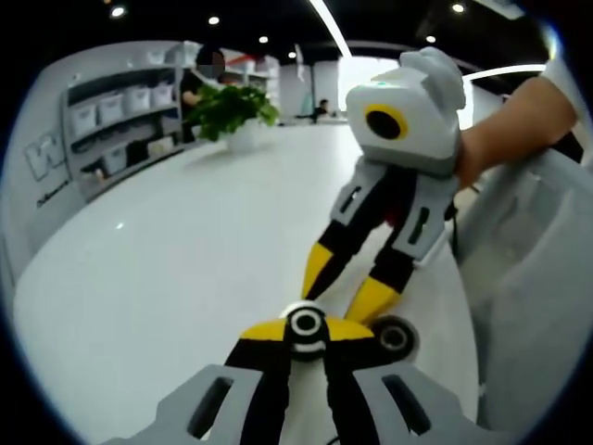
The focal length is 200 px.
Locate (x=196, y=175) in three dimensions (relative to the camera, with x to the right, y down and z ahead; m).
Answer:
(-0.305, -0.151, 0.499)

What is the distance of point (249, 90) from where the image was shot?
57.7cm

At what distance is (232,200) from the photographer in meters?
0.332

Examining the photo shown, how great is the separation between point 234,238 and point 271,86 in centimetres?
448.1

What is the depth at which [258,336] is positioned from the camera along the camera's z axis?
90mm

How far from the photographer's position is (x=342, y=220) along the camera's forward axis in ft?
0.478

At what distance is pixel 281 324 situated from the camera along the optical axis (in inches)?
4.07

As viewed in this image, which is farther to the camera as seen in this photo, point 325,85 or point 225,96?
point 325,85

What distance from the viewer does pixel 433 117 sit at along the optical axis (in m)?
0.077

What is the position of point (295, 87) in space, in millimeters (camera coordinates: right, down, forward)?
(-175, -3436, 3947)

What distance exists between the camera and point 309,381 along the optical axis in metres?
0.100

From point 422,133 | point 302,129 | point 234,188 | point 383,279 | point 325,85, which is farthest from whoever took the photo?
point 325,85

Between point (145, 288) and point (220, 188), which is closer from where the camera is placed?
point (145, 288)

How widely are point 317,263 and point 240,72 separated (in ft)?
11.600

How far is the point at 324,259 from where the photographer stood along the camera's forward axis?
0.141 metres

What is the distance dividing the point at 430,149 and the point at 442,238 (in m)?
0.053

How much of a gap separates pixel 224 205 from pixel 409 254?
0.294m

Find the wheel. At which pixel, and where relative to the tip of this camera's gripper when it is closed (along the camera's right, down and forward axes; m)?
(305,324), offset (-0.001, 0.006, 0.005)
